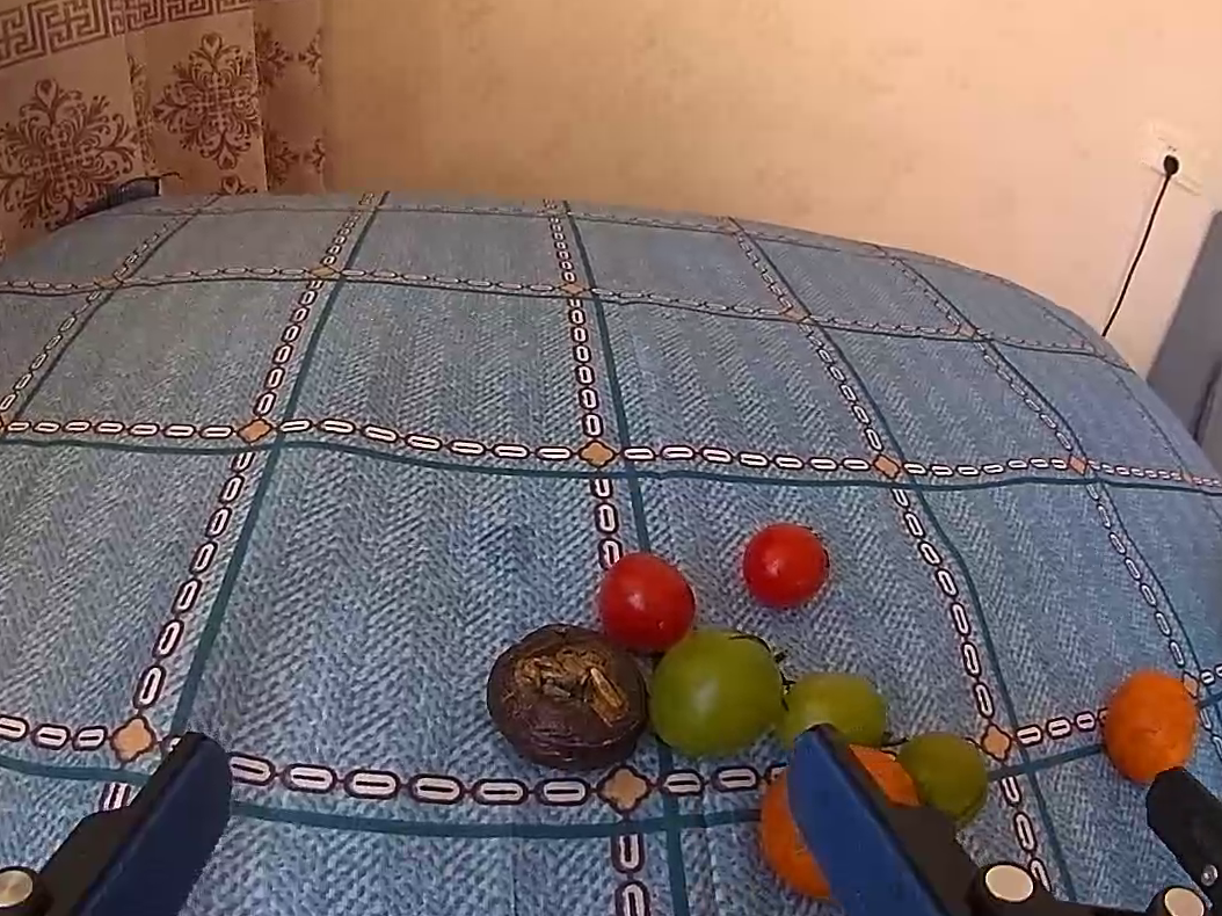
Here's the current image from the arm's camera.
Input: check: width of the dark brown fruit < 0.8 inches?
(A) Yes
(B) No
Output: (B) No
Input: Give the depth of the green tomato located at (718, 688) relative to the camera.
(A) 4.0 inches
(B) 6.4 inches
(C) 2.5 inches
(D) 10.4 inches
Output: (B) 6.4 inches
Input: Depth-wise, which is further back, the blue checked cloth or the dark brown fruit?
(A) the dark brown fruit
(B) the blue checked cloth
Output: (B) the blue checked cloth
